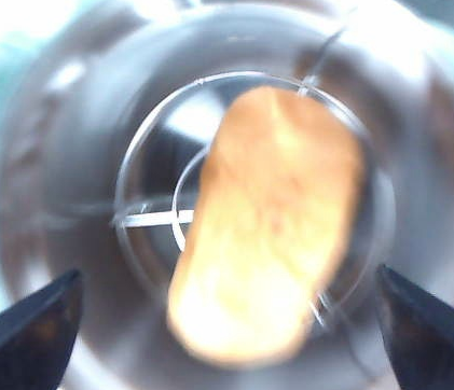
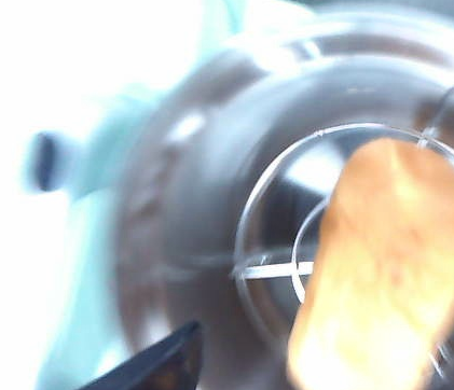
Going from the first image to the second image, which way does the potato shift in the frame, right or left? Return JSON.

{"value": "right"}

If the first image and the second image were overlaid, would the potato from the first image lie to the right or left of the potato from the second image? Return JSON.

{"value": "left"}

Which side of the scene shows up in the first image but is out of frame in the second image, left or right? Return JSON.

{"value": "right"}

